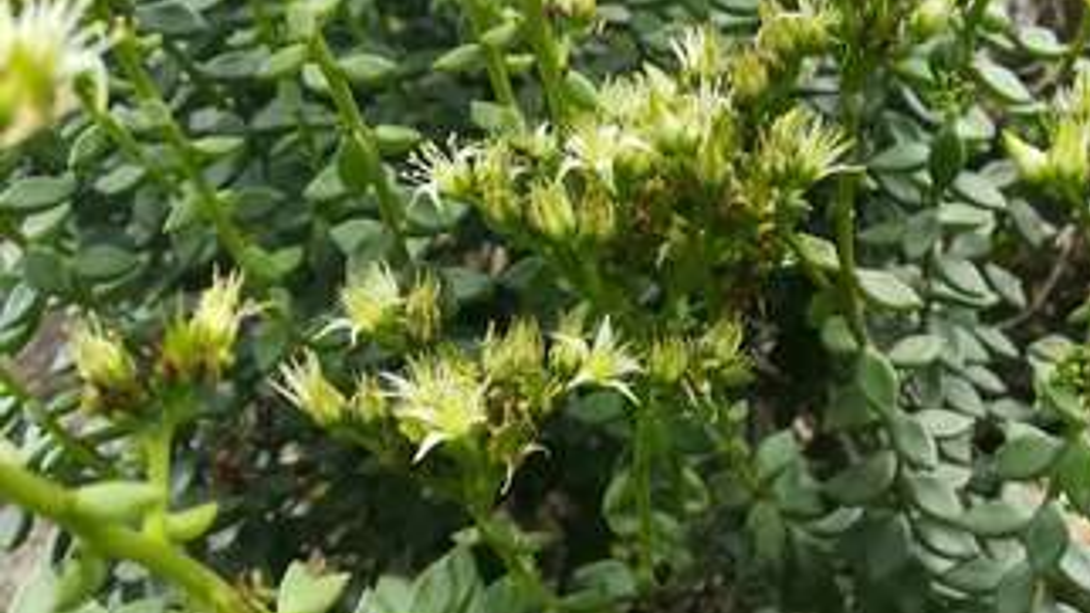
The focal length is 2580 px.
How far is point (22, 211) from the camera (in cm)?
39.8
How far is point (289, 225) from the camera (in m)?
0.412
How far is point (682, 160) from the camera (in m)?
0.348
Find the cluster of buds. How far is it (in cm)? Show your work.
Position in the image: (648, 174)
Endpoints: (428, 191), (837, 160)
Apparent span = sqrt((837 - 428)^2 + (191 - 160)^2) = 410 px
True span: about 5.6 cm
Distance = focal length * true span / apparent span = 2580 * 5.6 / 410 = 35.2 cm
